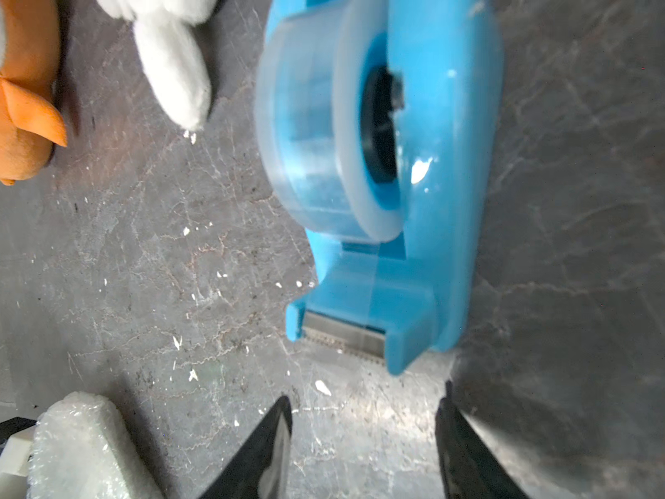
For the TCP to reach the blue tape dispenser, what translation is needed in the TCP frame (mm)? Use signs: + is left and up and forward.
-5, 83, 3
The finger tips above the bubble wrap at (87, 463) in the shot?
yes
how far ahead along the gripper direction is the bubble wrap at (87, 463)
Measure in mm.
55
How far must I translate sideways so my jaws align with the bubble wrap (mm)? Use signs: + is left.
212
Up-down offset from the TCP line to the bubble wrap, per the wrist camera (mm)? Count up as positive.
-137
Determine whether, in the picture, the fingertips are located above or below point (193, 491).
above
